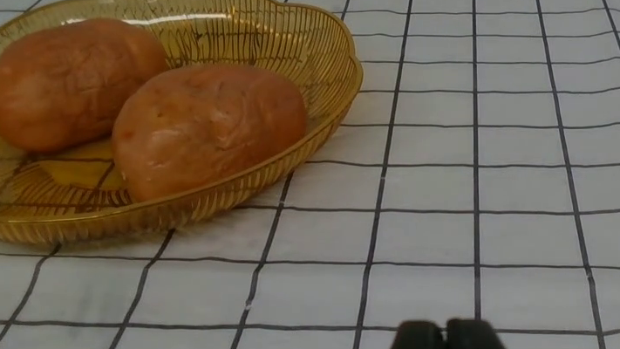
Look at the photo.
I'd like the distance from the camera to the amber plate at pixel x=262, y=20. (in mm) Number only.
519

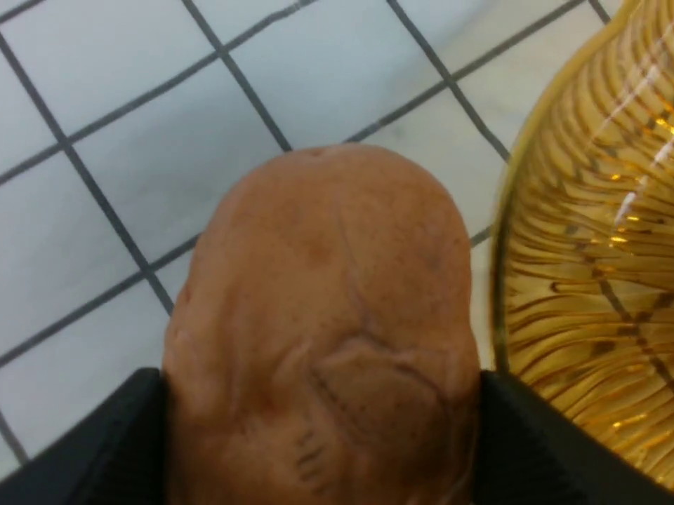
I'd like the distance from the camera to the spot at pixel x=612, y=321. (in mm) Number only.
162

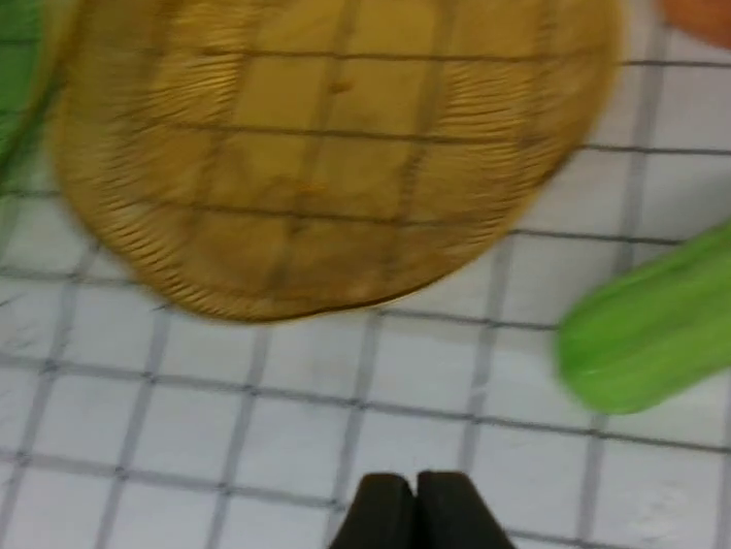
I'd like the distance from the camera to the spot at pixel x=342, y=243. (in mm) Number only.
409

